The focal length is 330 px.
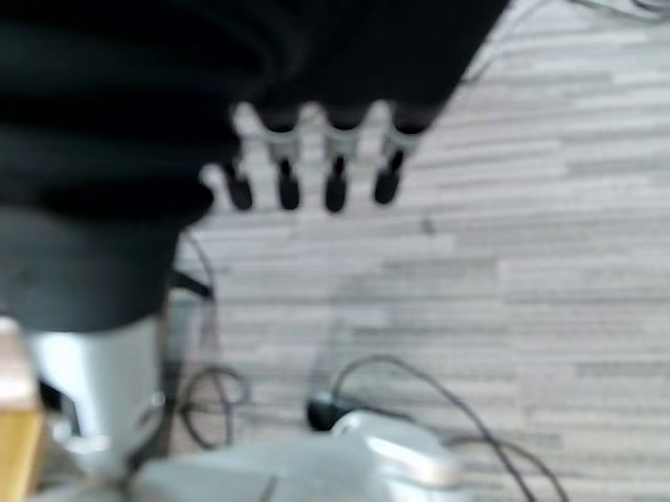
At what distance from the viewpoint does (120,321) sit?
8.8cm

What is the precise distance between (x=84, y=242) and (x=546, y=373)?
0.68 meters

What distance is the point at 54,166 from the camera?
7.5 cm

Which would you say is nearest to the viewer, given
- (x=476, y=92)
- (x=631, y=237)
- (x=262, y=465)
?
(x=262, y=465)

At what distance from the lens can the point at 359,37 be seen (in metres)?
0.08

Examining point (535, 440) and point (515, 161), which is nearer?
point (535, 440)

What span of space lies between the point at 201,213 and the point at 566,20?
1.09 meters

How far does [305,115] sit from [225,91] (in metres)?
0.84

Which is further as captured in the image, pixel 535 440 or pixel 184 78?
pixel 535 440

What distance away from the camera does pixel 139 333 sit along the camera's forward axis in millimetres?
93

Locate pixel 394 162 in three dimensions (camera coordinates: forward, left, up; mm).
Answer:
(152, -34, 48)

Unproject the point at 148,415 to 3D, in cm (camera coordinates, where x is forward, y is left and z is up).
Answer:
(12.7, 6.6, -5.7)

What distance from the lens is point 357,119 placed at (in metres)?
0.12

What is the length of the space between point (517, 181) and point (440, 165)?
6.13 inches

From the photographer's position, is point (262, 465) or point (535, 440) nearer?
point (262, 465)

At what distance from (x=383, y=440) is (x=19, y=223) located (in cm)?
34.6

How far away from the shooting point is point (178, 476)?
20.2 centimetres

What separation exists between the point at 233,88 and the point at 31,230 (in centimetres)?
6.4

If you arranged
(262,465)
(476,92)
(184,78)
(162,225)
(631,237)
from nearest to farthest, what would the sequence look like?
(184,78)
(162,225)
(262,465)
(631,237)
(476,92)

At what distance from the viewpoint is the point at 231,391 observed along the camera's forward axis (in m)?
0.65

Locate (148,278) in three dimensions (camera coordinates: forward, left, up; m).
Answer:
(0.096, 0.050, -0.003)

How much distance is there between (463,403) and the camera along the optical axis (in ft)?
1.87

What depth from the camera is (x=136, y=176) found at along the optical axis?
0.09 m
